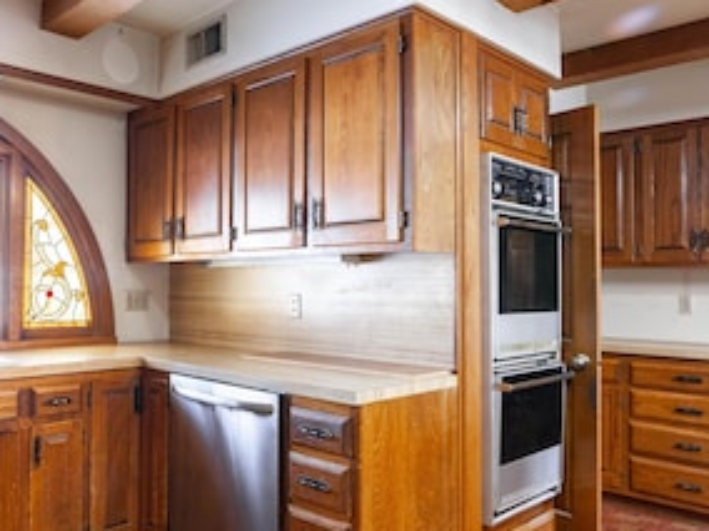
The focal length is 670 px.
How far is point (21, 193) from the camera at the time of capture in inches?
118

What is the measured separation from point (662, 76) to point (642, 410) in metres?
1.96

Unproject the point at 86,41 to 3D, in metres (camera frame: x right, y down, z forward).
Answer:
(-1.30, -1.10, 3.05)

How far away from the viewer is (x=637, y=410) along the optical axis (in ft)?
13.5

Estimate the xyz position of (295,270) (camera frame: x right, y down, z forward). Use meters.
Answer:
(-0.30, 0.02, 3.14)

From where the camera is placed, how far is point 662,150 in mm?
4389

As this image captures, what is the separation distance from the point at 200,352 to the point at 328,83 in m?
1.37

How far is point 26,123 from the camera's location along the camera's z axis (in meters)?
3.04

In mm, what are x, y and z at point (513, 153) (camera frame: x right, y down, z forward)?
(597, -458, 2972)

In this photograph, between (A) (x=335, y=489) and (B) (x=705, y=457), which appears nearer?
(A) (x=335, y=489)

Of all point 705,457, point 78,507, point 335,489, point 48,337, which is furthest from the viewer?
point 705,457

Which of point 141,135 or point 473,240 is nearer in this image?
point 473,240

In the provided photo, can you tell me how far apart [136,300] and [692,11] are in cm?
307

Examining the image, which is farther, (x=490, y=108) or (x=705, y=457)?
(x=705, y=457)

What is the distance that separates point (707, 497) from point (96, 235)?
3.38 metres

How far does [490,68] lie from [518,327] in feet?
3.38

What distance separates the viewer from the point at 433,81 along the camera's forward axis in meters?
2.54

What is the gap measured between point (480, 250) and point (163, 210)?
153cm

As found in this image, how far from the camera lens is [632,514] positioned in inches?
159

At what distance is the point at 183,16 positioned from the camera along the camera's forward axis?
10.4 feet

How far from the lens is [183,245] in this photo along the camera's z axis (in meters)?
3.17

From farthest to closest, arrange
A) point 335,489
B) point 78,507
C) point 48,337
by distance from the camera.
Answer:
point 48,337, point 78,507, point 335,489

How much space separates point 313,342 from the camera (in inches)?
120
